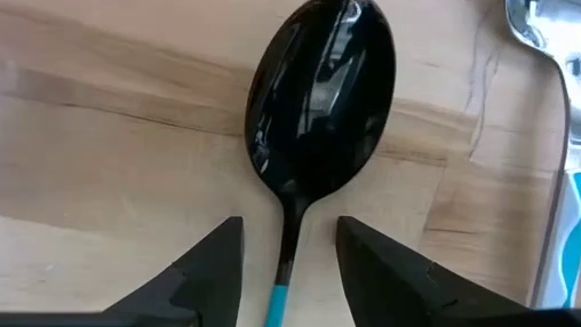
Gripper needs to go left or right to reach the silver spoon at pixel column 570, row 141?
right
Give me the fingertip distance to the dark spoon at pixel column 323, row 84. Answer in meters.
0.048
